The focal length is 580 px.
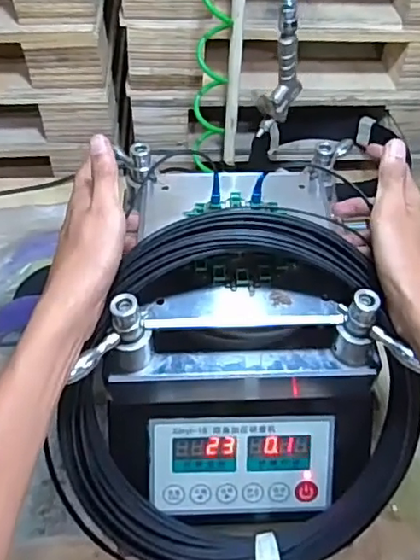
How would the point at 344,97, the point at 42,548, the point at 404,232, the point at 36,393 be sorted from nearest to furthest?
the point at 36,393 < the point at 404,232 < the point at 42,548 < the point at 344,97

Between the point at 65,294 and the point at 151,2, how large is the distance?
1.952 ft

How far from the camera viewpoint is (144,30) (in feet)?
2.785

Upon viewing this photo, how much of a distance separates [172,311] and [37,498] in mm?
299

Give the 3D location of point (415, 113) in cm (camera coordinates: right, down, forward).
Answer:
(36.5, -29.6, 97.6)

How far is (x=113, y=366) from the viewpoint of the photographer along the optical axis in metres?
0.460

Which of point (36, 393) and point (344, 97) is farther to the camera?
point (344, 97)

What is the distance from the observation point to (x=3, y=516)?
0.357 meters

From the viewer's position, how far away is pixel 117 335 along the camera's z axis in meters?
0.436

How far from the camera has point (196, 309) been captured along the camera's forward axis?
0.459 metres

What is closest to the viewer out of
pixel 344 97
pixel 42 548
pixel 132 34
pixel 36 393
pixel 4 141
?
pixel 36 393

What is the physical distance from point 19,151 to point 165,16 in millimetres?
406

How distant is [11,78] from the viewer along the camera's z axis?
98.5 centimetres

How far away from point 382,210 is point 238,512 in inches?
11.17

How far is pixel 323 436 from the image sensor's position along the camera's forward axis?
506mm

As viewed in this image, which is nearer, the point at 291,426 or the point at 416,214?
the point at 416,214

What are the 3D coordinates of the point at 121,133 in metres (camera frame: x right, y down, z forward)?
(-0.188, -0.313, 1.198)

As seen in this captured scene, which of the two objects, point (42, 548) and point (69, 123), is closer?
point (42, 548)

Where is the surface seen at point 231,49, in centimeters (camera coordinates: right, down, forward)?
(3.2, -34.2, 80.9)

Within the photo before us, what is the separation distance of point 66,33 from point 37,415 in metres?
0.695

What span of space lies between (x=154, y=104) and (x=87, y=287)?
2.064 feet

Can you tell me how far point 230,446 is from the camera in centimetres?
51.0

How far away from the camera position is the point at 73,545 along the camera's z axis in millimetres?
618
